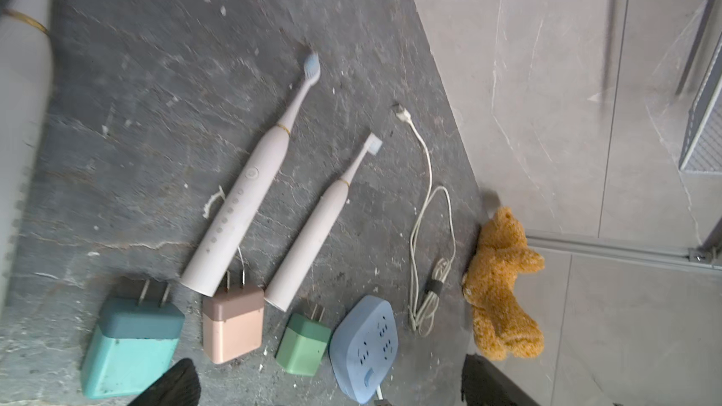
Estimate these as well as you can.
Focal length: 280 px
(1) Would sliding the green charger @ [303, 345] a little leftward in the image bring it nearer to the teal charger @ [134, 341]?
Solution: yes
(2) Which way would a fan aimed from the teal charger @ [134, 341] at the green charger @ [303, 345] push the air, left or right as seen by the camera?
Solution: right
